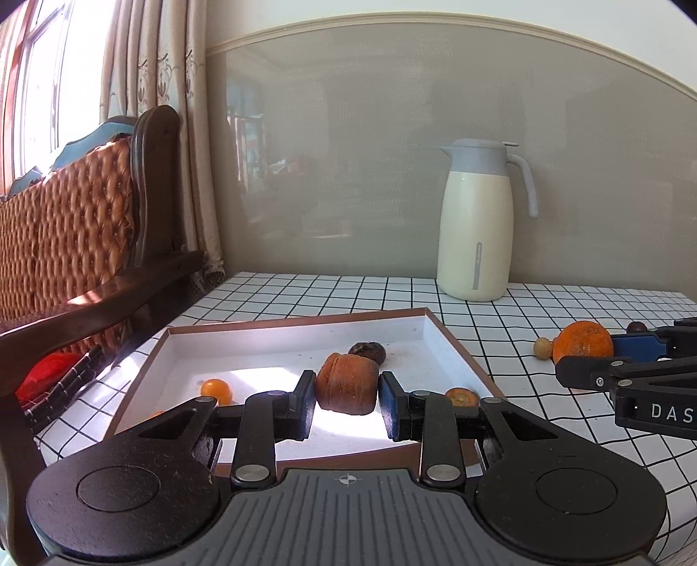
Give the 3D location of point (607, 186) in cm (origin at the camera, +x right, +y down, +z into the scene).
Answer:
(56.1, -24.6, 50.6)

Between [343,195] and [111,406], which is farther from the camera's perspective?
[343,195]

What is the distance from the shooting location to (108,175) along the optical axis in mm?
513

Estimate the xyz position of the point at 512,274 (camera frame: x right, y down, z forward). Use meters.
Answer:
(0.345, -0.054, 0.626)

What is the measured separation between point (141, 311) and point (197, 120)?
0.420 m

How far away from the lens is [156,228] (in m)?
0.568

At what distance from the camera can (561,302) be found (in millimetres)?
509

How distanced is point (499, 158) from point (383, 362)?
36.7 cm

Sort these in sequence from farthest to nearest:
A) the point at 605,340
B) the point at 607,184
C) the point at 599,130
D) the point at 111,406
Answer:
the point at 607,184
the point at 599,130
the point at 111,406
the point at 605,340

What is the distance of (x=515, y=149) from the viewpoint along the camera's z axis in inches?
20.95

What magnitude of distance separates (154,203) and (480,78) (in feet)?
2.276

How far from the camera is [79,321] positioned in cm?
34.2

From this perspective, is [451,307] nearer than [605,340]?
No

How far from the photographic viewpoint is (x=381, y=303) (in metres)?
0.537

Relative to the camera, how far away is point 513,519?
43 mm

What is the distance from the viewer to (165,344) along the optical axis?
343mm

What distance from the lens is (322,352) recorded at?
0.392 m

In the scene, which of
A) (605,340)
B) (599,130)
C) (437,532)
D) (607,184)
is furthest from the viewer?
(607,184)

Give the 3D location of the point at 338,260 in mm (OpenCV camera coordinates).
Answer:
(-22, -86, 689)

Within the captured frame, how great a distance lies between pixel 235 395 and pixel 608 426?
1.284 feet

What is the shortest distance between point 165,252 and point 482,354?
0.617 meters

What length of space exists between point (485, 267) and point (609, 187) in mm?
394

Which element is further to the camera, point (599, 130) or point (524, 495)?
point (599, 130)
